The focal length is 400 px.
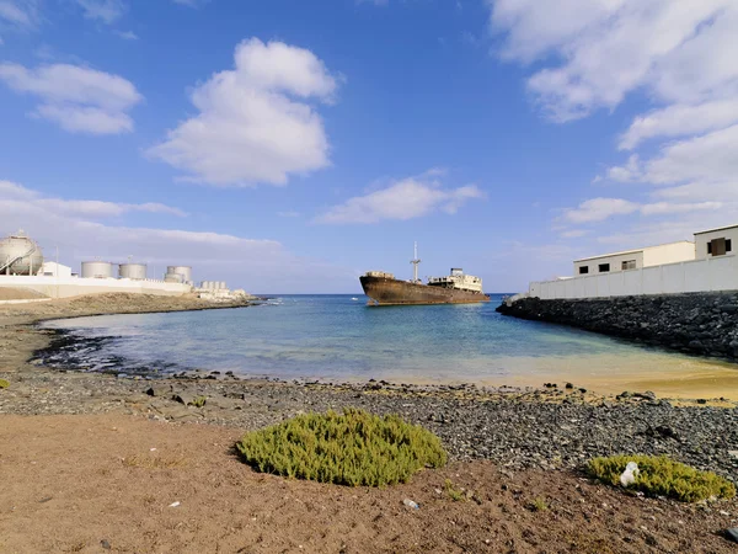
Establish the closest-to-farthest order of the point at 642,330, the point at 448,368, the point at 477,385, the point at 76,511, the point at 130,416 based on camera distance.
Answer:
the point at 76,511
the point at 130,416
the point at 477,385
the point at 448,368
the point at 642,330

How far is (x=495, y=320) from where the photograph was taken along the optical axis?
50.8m

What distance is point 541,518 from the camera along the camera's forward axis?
483 cm

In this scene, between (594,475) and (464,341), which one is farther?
(464,341)

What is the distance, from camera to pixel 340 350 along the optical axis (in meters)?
26.5

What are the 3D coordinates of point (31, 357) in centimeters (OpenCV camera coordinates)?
(-1814, 433, 2162)

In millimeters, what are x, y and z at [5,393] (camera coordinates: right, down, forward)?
(-10752, 3438, 11906)

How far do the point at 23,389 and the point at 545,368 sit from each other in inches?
815

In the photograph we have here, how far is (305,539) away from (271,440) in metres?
2.81

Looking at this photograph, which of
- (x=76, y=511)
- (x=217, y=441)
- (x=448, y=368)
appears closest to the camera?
(x=76, y=511)

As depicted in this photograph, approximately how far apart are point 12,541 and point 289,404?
27.4ft

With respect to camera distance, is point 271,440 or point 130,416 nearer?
point 271,440

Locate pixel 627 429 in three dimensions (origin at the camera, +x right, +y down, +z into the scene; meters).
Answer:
(5.83, 3.42, 9.06)

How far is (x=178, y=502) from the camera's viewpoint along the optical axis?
482 centimetres

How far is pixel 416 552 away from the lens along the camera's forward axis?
4082 millimetres

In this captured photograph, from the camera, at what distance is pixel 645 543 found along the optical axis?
4.29 m

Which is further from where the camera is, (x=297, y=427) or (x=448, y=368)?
(x=448, y=368)

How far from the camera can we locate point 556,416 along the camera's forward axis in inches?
404

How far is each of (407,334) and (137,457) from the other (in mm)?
30690

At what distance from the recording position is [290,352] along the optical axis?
2559 centimetres

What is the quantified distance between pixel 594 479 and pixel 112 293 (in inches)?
3500

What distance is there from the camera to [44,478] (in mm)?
5328

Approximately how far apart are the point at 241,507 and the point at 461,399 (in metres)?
9.40
